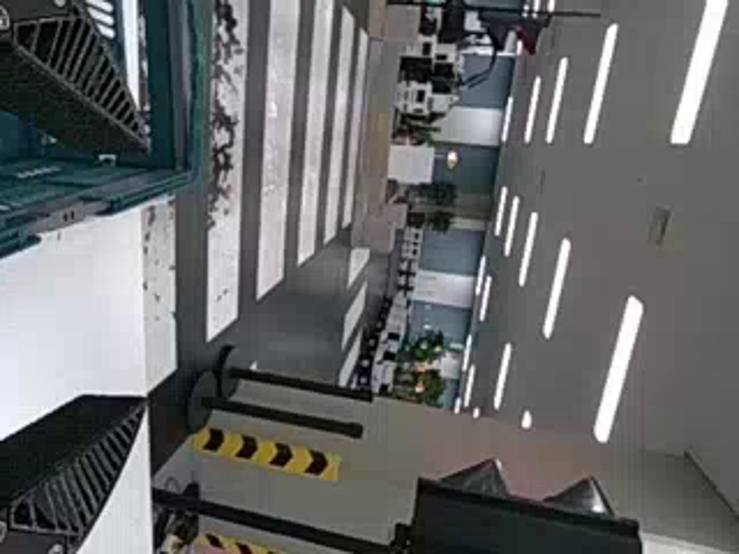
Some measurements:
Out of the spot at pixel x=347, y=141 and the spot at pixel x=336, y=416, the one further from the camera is the spot at pixel x=347, y=141.
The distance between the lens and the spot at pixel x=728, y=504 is 2.62 m.
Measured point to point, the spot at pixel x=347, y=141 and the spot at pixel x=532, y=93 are 6.38 m apart.
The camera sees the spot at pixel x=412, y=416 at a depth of 3.11 m.
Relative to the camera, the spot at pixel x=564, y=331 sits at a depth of 5.84 m.
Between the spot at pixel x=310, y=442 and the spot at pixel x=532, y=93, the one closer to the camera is the spot at pixel x=310, y=442.
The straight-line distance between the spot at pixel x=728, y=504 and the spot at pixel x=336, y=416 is 2.04 m.
